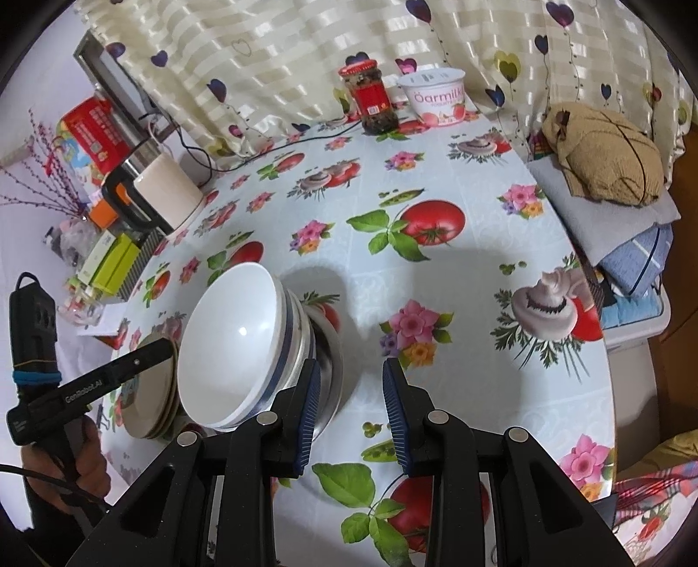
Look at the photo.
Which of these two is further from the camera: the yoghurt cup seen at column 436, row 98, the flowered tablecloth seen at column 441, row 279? The yoghurt cup.
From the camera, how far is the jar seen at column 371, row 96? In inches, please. 13.4 in.
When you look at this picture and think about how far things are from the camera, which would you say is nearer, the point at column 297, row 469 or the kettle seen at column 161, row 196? The point at column 297, row 469.
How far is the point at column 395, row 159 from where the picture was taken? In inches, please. 13.4 in.
